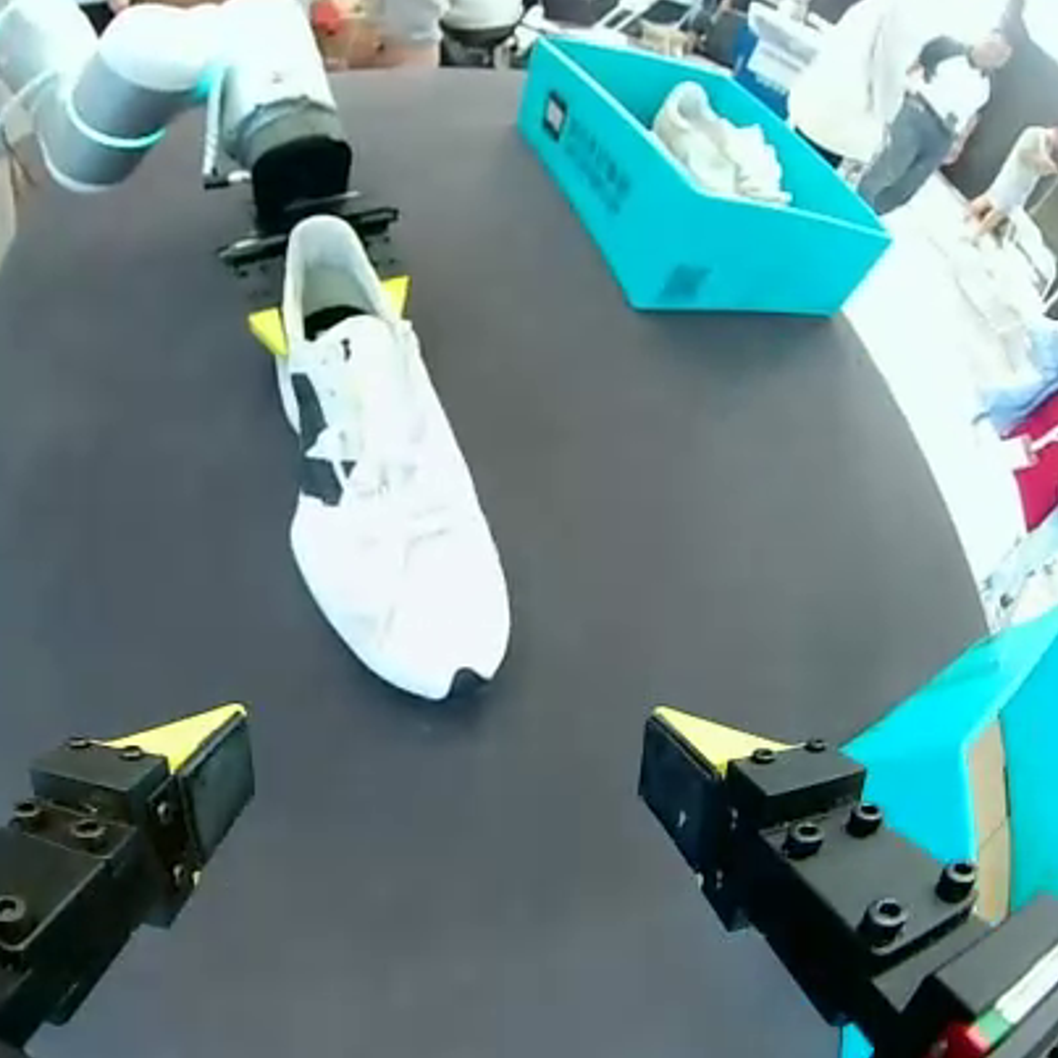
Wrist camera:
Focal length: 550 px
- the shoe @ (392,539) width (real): 9cm
